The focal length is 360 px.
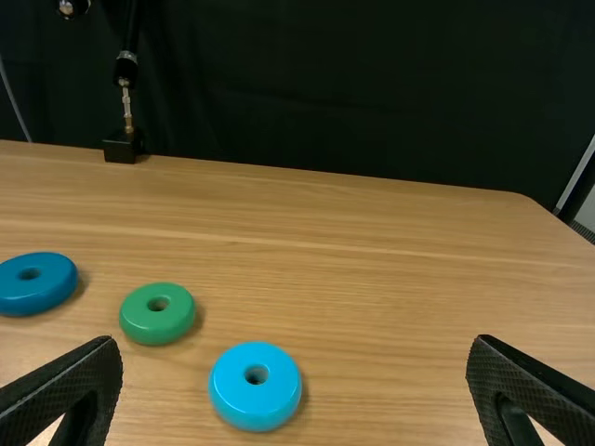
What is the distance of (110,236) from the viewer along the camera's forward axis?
39.2 centimetres

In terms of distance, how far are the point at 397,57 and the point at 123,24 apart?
1.540 feet

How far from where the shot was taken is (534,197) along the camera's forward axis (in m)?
0.783

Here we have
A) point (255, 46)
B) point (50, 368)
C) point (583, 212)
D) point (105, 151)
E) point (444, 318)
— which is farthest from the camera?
point (583, 212)

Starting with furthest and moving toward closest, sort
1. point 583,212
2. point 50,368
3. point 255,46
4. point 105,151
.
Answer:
point 583,212 > point 255,46 > point 105,151 > point 50,368

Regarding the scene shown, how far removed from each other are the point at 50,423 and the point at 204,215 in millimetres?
392

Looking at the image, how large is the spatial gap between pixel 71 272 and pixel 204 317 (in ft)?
0.402

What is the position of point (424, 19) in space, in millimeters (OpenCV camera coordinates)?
(225, -350, 606)

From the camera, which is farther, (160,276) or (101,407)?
(160,276)

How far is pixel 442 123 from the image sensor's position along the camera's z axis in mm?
697

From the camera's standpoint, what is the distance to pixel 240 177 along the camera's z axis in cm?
56.3

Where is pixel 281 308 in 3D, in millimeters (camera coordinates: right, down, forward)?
(-9, 77, 327)

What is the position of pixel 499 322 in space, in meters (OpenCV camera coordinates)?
(0.202, 0.095, 0.347)

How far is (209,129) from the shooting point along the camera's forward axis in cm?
69.7

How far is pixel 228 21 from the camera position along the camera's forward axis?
1.982 feet

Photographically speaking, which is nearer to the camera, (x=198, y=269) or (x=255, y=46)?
(x=198, y=269)

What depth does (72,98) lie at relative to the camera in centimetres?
64.9

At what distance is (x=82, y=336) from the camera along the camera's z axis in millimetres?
276

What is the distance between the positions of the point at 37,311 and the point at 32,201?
210 mm

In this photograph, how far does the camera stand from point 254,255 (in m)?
0.395

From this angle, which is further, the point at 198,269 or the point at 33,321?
the point at 198,269

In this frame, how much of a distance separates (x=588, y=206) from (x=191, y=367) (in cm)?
89.1

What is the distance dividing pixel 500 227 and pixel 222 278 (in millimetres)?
414
